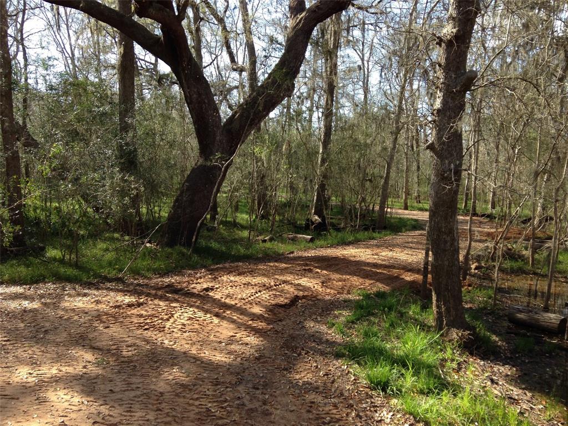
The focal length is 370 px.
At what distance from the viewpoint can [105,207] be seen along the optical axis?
26.7ft

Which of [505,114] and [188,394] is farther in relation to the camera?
[505,114]

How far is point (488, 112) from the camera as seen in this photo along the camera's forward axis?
8.57m

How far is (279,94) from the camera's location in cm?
1027

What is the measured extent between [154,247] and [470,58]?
9.22 meters

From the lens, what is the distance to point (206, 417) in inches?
138

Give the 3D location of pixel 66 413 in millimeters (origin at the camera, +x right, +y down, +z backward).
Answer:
(-1857, 1715, -3205)

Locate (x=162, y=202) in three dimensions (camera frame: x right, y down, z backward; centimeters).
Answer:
(-371, -31, -1147)

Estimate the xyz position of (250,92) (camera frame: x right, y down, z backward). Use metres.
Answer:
(-1.01, -3.64, -11.31)

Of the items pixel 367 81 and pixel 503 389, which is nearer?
pixel 503 389

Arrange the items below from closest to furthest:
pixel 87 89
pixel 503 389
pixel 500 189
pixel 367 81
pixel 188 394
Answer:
pixel 188 394
pixel 503 389
pixel 500 189
pixel 87 89
pixel 367 81

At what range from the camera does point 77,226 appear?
7805 millimetres

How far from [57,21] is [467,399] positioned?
31520mm

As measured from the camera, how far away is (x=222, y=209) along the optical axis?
561 inches

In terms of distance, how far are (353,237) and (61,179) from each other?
9.73 metres

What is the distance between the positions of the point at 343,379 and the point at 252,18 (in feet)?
44.3

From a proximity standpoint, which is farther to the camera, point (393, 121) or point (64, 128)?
point (393, 121)

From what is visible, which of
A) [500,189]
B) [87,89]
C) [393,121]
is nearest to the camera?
[500,189]

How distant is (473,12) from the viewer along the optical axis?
5293 millimetres

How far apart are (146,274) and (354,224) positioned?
980cm

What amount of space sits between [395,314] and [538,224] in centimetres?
1022

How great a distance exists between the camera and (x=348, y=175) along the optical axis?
1499cm

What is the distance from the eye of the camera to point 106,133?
9.61 metres
